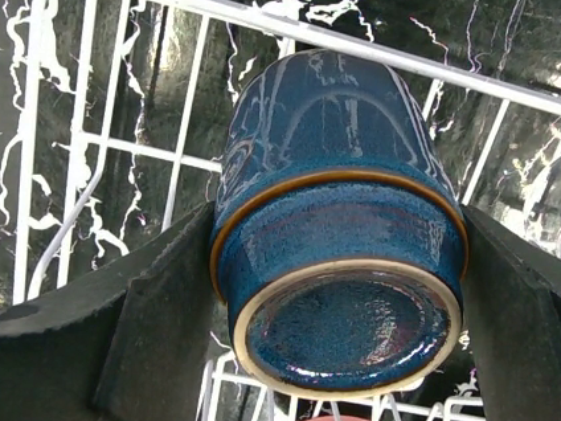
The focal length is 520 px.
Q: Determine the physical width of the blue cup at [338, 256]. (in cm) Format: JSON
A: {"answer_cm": 5.7}
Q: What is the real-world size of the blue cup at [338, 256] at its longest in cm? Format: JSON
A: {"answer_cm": 9.0}
